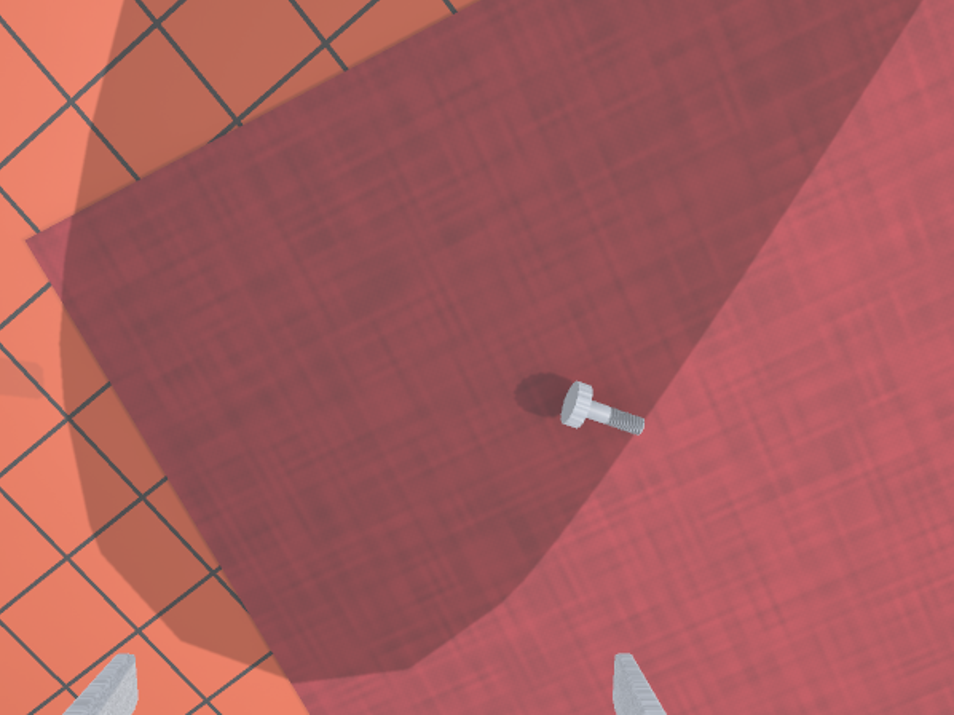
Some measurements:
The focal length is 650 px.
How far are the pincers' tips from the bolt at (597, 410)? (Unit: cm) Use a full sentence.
The bolt at (597, 410) lies roughly 12.0cm from the fingertips.
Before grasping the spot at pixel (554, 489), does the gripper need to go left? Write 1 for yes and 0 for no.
0
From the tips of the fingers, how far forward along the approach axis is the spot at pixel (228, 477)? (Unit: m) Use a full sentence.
Only counting the approach direction, the spot at pixel (228, 477) is forward of the fingertip plane by 0.116m.
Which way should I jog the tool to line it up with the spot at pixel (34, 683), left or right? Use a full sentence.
With the gripper as reference, the spot at pixel (34, 683) sits to the left.
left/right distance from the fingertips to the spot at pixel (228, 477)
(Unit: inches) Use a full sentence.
The side-to-side move that centers the gripper on the spot at pixel (228, 477) is 2.4in left.
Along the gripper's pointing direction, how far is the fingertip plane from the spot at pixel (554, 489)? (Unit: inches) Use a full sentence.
The forward offset of the spot at pixel (554, 489) from the gripper's fingertips along the tool axis is 4.5in.
